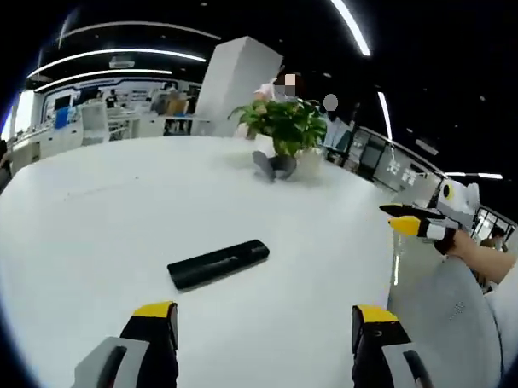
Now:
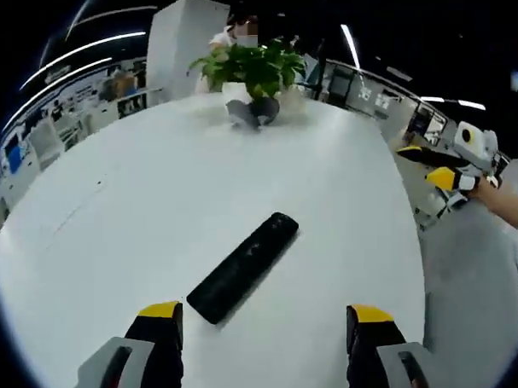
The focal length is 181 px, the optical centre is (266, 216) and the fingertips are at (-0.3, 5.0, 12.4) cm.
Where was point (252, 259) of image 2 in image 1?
[224, 265]
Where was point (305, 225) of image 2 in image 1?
[277, 256]
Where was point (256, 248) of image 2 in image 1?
[233, 259]
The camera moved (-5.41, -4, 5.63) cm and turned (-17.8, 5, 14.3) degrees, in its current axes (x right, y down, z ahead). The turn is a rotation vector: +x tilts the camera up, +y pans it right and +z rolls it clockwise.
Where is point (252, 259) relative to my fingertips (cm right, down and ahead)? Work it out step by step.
Match in image 1: (224, 265)
Lens distortion: small
Corrected for the turn = (224, 265) rotated by (17.8, -5, -14.3) degrees = (216, 219)
Parallax in y = 219 - 259 = -40 px
Pixels from centre = 219 - 216 = 3 px
Depth = (focal length * move down - pixels from centre * move ahead) / parallax = (181 * (-4) - 3 * 5.63) / (-40) = (-724 - 16.89) / (-40) = -740.89 / (-40) = 18.5 cm
Right of the camera ≈ -1.5 cm
Down from the camera ≈ 4.6 cm
From the fingertips = (right, down, depth) - fingertips = (-1.5, 4.6, 18.5) - (-0.3, 5.0, 12.4) = (-1.2, -0.4, 6.1) cm
Between the fingers? no
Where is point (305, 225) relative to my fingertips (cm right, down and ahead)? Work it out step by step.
Match in image 1: (277, 256)
Lens distortion: small
Corrected for the turn = (277, 256) rotated by (17.8, -5, -14.3) degrees = (264, 198)
Parallax in x = 264 - 305 = -41 px
Pixels from centre = 264 - 266 = -2 px
Depth = (focal length * move right - pixels from centre * move ahead) / parallax = (181 * (-5.41) - (-2) * 5.63) / (-41) = (-979.21 - (-11.26)) / (-41) = -967.95 / (-41) = 23.6 cm
Right of the camera = (x - centre x) * depth / focal length = (305 - 266) * 23.6 / 181 = 5.1 cm
Down from the camera = (y - centre y) * depth / focal length = (225 - 216) * 23.6 / 181 = 1.2 cm
From the fingertips = (right, down, depth) - fingertips = (5.1, 1.2, 23.6) - (-0.3, 5.0, 12.4) = (5.4, -3.8, 11.2) cm
Between the fingers? no
